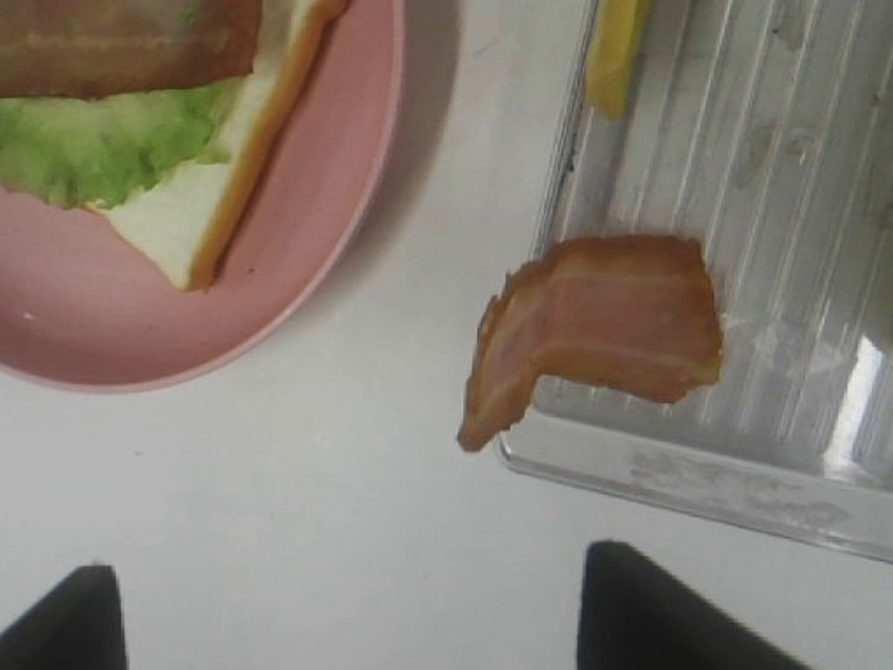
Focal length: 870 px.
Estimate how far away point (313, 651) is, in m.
0.321
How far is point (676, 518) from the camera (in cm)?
28.2
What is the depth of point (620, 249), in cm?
26.8
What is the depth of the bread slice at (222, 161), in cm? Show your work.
True span ~ 8.7 cm
Edges: (146, 256), (320, 40)
Span in pixels = sqrt((320 - 146)**2 + (256 - 40)**2) = 277 px
Distance = focal length * true span / span in pixels = 870 * 8.7 / 277 = 27.3 cm
